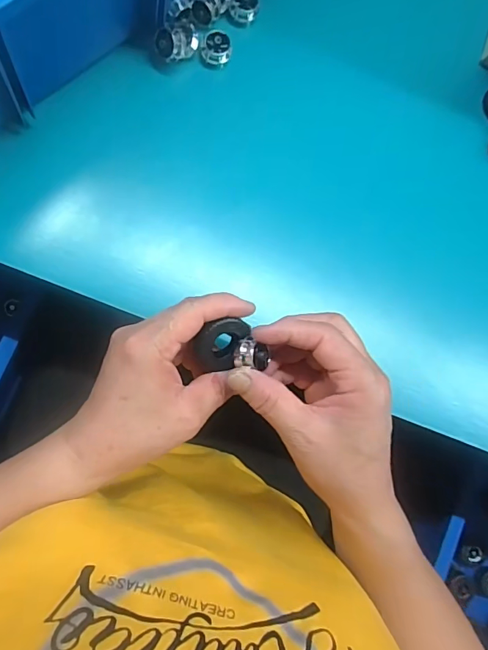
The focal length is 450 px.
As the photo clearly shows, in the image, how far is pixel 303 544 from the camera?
30.3 centimetres

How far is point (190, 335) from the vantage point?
0.860 ft

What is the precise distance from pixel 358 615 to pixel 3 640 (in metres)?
0.188

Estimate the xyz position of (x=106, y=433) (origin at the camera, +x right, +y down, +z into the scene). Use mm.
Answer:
(-82, 64, 244)

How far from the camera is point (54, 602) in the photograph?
0.185 meters

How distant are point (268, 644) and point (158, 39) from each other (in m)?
0.407

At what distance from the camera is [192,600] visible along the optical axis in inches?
8.27

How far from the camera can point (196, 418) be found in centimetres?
26.3

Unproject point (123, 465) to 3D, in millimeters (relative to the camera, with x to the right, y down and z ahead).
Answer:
(-73, 84, 248)

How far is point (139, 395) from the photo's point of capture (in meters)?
0.246

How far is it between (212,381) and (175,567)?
0.359ft

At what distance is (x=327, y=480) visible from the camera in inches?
10.43

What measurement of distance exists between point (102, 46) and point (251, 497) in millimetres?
382

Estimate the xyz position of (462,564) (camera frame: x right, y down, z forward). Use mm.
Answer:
(284, 329, 632)

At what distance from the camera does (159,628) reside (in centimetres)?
19.0

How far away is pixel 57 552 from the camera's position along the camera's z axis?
0.682ft

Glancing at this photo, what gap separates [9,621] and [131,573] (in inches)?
2.26

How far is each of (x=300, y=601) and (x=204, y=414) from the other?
0.370ft
